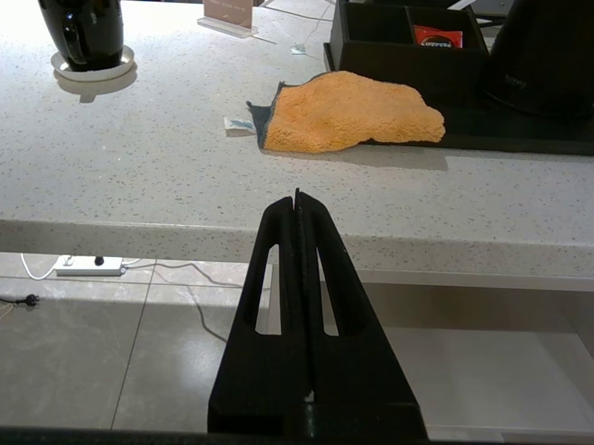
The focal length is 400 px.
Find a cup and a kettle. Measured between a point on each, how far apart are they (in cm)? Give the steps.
Cup: at (83, 20), depth ≈ 43.2 cm
Kettle: at (567, 41), depth ≈ 40.1 cm
Difference across the image ≈ 51.4 cm
Depth difference = 43.2 − 40.1 = 3.1 cm
Distance = √(difference across the image² + depth difference²) = √(51.4² + 3.1²) = 51.5 cm
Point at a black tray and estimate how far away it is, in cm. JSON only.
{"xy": [484, 125], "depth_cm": 41.2}
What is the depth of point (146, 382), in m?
1.170
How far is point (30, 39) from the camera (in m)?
0.549
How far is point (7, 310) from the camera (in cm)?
129.8
